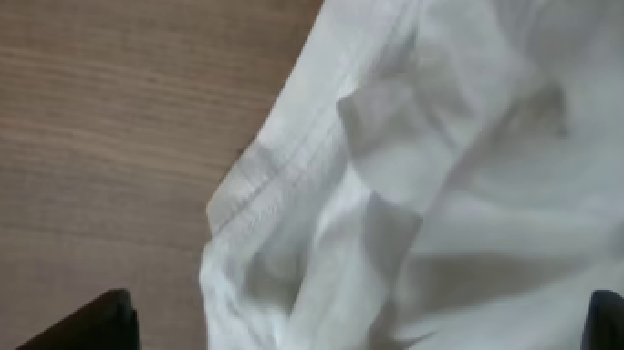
Tell me whether the jaws would still fall short of the white garment located at x=577, y=119 once pushed 3 cm along their axis. True or false?
True.
Before grasping, in my camera's picture, do I need to go up or down to point straight at the white garment located at x=577, y=119?
Up.
How much left-right adjustment before the fingers are lined up with the white garment located at x=577, y=119?
4.7 cm to the right.
